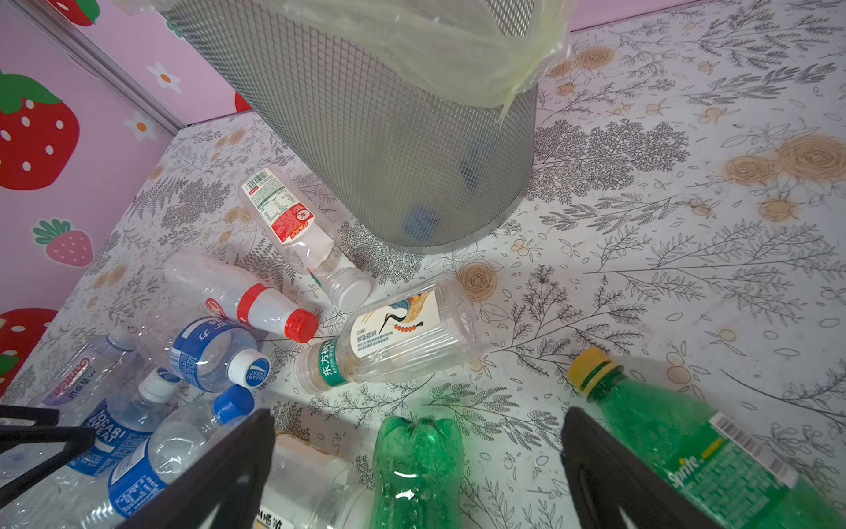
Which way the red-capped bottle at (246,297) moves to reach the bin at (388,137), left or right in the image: right.
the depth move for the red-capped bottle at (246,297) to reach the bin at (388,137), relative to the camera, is closer
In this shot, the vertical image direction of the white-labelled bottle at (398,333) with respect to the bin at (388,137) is down.
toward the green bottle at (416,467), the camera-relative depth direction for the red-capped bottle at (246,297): closer
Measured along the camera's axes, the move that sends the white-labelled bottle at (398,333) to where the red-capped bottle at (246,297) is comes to 17cm to the left, 1cm up and 10cm forward.
